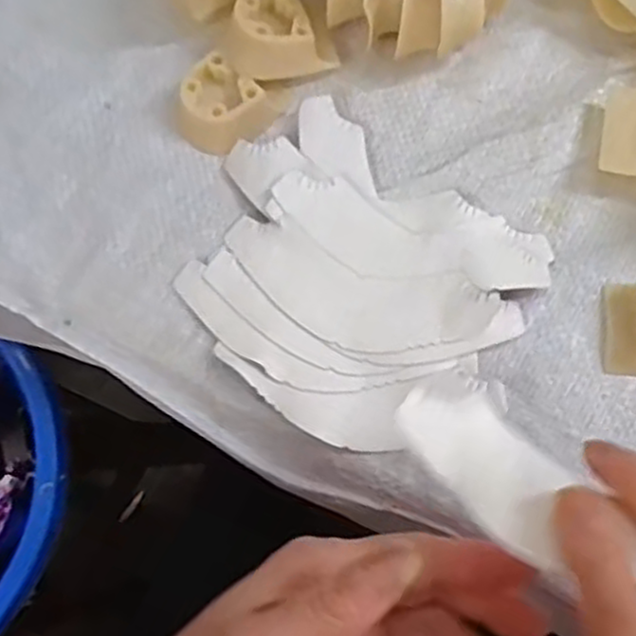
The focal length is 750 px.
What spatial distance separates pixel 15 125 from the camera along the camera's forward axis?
35.4cm

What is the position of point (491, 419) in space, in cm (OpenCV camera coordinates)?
(5.4, 3.1, 22.2)

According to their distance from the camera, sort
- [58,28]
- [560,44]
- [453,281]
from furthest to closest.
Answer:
1. [58,28]
2. [560,44]
3. [453,281]

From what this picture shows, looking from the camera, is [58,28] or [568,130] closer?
[568,130]

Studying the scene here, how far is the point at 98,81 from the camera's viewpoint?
14.10 inches

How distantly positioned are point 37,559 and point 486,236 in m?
0.286

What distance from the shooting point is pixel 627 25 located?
0.312 m

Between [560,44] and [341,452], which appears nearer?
[341,452]

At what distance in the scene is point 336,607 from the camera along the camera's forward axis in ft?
0.653

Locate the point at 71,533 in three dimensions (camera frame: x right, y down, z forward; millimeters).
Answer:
(-258, 233, 840)

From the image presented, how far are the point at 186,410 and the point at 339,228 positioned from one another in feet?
0.330

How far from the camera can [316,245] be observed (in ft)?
1.036

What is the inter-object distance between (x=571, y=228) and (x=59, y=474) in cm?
29.0

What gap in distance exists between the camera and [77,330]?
333 mm

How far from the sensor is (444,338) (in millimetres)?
299

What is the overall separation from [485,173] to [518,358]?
0.269 ft

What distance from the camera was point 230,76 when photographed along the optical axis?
336 millimetres

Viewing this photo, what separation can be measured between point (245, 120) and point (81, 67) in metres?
0.082

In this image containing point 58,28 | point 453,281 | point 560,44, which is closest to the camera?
point 453,281

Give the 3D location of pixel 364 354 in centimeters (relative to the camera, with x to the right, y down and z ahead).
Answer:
(2.0, 1.5, 30.4)

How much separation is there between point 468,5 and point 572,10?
0.237 ft

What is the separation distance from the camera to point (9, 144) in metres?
0.353

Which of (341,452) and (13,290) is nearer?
(341,452)
